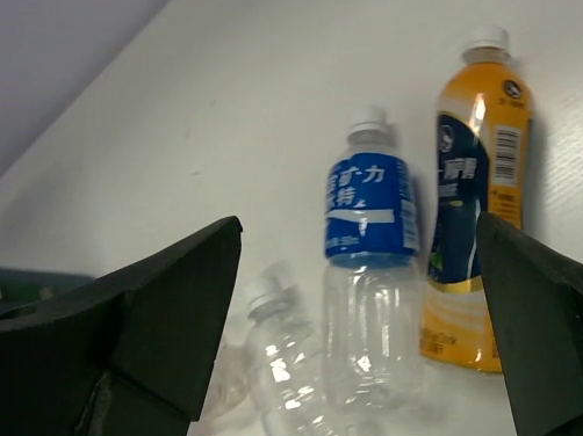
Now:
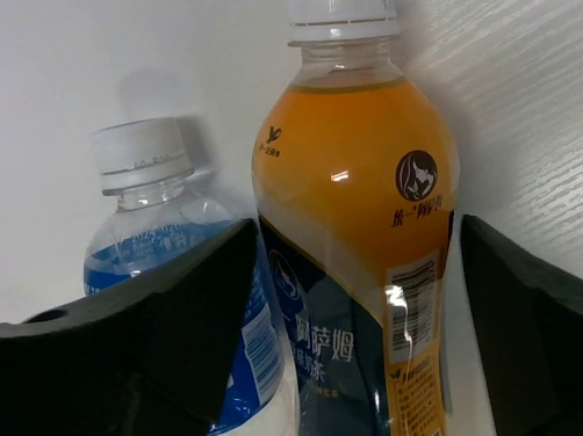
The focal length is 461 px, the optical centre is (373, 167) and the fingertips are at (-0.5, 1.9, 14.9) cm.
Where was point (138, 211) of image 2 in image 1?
[363, 143]
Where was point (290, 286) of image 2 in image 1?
[447, 143]
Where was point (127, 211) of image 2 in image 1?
[358, 142]
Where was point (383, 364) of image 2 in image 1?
[488, 183]
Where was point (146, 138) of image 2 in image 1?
[374, 113]
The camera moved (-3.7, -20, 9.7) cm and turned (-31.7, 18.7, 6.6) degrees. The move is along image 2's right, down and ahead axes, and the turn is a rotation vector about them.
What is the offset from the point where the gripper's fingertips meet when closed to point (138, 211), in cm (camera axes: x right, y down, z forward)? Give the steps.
Match in image 1: (363, 143)
Lens distortion: small
Corrected for the turn = (363, 143) rotated by (31.7, -18.7, -6.6) degrees = (159, -155)
Shift in y = -155 - 211 = -366 px
Pixels from centre = -155 - 167 = -322 px
Depth = (focal length * move down - pixels from centre * move ahead) / shift = (461 * (-20) - (-322) * 9.7) / (-366) = (-9220 - (-3123.4)) / (-366) = -6096.6 / (-366) = 16.7 cm
Right of the camera = (x - centre x) * depth / focal length = (138 - 373) * 16.7 / 461 = -8.5 cm
Down from the camera = (y - centre y) * depth / focal length = (211 - 167) * 16.7 / 461 = 1.6 cm
From the fingertips = (right, down, depth) - fingertips = (-8.5, 1.6, 16.7) - (-0.5, 1.9, 14.9) = (-8.0, -0.3, 1.8) cm
Is that point where the fingertips would close? no
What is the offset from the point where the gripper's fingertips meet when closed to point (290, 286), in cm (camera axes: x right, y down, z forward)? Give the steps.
Match in image 1: (447, 143)
Lens distortion: small
Corrected for the turn = (447, 143) rotated by (31.7, -18.7, -6.6) degrees = (269, -156)
Shift in y = -156 - 286 = -442 px
Pixels from centre = -156 - 167 = -323 px
Depth = (focal length * move down - pixels from centre * move ahead) / shift = (461 * (-20) - (-323) * 9.7) / (-442) = (-9220 - (-3133.1)) / (-442) = -6086.9 / (-442) = 13.8 cm
Right of the camera = (x - centre x) * depth / focal length = (290 - 373) * 13.8 / 461 = -2.5 cm
Down from the camera = (y - centre y) * depth / focal length = (286 - 167) * 13.8 / 461 = 3.6 cm
From the fingertips = (right, down, depth) - fingertips = (-2.5, 3.6, 13.8) - (-0.5, 1.9, 14.9) = (-2.0, 1.7, -1.1) cm
Is that point where the fingertips would close? yes
